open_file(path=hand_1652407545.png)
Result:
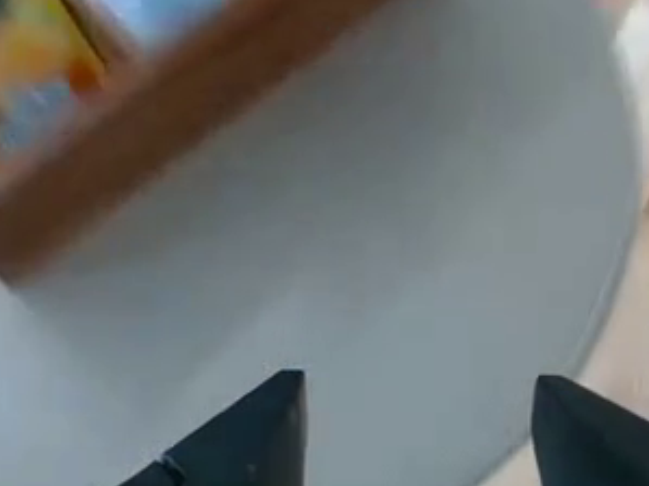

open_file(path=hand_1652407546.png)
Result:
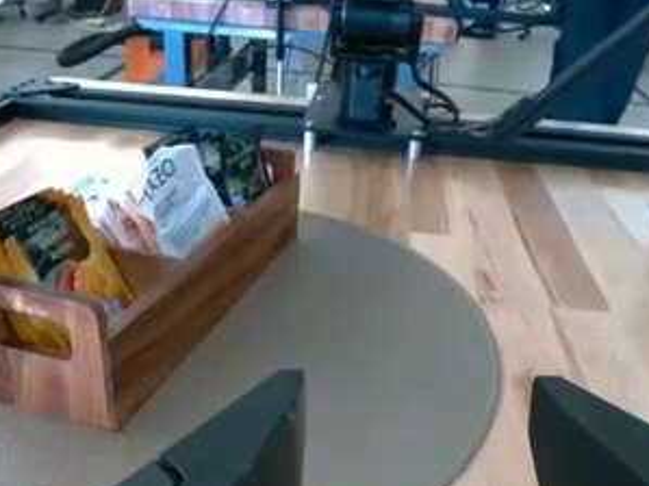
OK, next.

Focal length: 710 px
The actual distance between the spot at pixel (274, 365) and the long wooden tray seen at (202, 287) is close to 0.06 m.
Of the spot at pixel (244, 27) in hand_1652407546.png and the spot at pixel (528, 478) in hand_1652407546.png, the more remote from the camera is the spot at pixel (244, 27) in hand_1652407546.png.
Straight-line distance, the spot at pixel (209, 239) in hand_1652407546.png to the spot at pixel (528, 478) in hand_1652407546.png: 0.21 m.
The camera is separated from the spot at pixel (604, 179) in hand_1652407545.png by 0.27 m.
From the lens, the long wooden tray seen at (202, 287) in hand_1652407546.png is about 0.39 m away.
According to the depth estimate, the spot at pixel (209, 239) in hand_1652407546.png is 0.40 m from the camera.
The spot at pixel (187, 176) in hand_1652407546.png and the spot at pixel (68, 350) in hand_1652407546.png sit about 0.13 m from each other.
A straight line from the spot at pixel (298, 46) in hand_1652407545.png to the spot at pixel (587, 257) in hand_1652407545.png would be 0.14 m long.
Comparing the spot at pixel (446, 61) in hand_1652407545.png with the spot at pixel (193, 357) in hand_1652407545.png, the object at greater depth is the spot at pixel (446, 61) in hand_1652407545.png.
